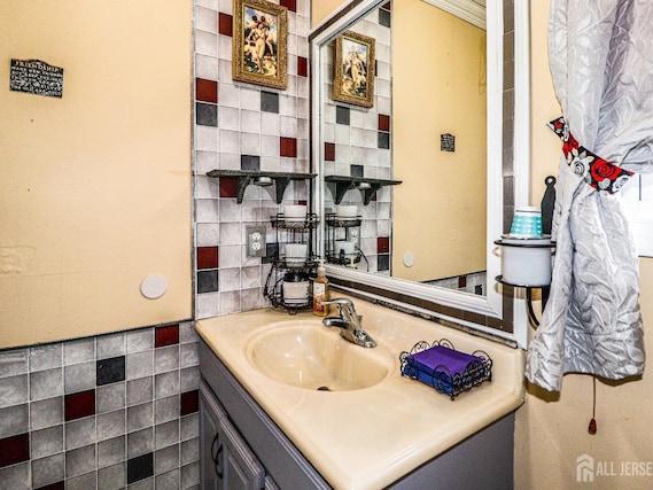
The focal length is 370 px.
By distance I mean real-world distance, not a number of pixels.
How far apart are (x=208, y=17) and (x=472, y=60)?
3.30 ft

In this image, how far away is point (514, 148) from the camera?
86cm

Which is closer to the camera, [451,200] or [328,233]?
[451,200]

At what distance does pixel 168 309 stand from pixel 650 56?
147 cm

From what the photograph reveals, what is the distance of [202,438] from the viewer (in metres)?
1.38

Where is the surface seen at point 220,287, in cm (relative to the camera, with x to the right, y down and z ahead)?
(-42, 17, 147)

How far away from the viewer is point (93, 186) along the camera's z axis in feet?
4.03

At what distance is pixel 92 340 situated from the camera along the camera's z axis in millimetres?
1245

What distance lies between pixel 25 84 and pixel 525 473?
1.74 meters

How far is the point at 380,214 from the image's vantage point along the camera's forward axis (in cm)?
140

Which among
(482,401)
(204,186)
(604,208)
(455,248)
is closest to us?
(604,208)

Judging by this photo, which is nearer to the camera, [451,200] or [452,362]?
[452,362]

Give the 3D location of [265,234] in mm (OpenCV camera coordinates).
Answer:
(-258, -44, 1565)

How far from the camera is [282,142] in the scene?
5.24ft

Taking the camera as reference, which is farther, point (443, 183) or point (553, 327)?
point (443, 183)

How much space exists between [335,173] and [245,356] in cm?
86

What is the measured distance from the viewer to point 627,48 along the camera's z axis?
0.64 meters

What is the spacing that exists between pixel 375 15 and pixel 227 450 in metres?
1.57

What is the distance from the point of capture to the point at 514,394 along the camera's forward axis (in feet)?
2.76

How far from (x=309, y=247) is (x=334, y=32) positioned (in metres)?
0.91

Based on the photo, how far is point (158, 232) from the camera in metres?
1.34

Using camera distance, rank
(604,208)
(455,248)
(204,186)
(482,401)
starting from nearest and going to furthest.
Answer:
1. (604,208)
2. (482,401)
3. (455,248)
4. (204,186)

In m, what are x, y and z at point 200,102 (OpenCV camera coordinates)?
(-0.48, -0.54, 1.40)
